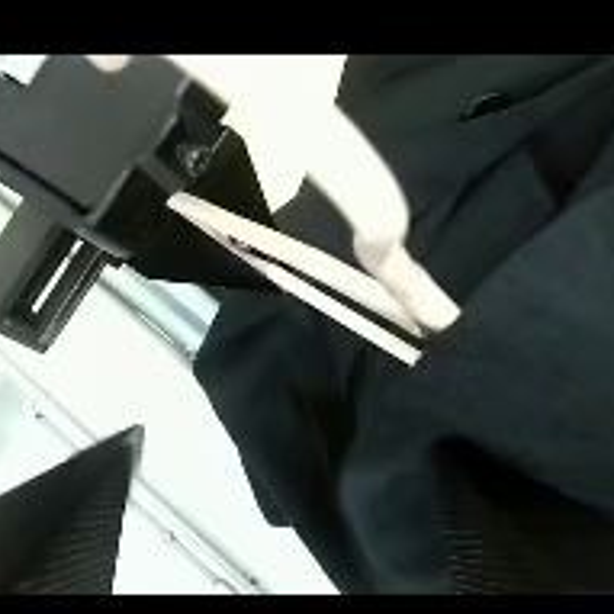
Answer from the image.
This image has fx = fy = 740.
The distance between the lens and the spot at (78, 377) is 49.1 centimetres.
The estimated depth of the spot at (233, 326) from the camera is 37.4 centimetres.
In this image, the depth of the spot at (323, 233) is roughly 39.3 centimetres.
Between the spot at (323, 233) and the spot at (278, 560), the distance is 20.1 centimetres.
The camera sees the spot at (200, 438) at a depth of 45.7 centimetres.
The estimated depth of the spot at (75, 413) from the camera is 49.3 centimetres.
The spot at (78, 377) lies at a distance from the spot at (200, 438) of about 10.0 centimetres.
